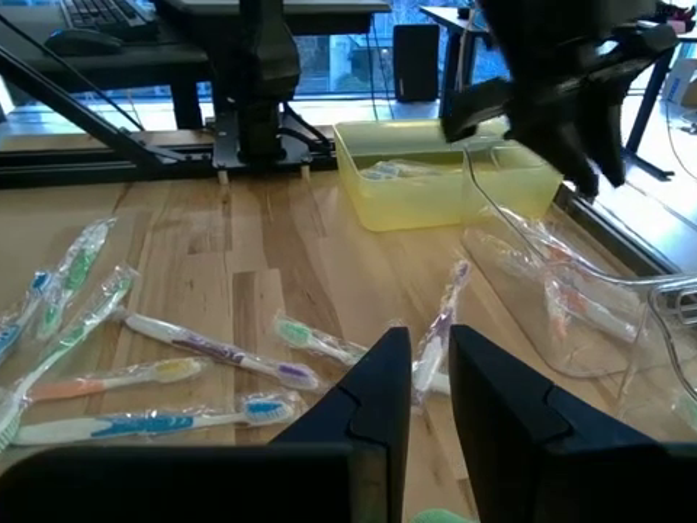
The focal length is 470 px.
> So which is further, the spot at pixel (157, 474) or the spot at pixel (177, 430)?
The spot at pixel (177, 430) is farther.
> How far does the spot at pixel (429, 141) sit from the spot at pixel (157, 474)? Give it in millimetres.
Looks like 682mm.
> the camera and the spot at pixel (614, 116) less than 750mm apart? Return a boolean.
true
> Is the spot at pixel (16, 215) nearer to the camera than the spot at pixel (559, 401), or the other way round?
The spot at pixel (559, 401) is nearer the lens.
> Kindly provide the distance between the spot at pixel (132, 188) and the spot at pixel (559, 401). Give it in millimetres.
The distance is about 623mm.
> Taking depth into account, what's the distance between the spot at pixel (16, 215) and the spot at pixel (614, 116)? Give it in millimetres.
Straight line: 597mm.
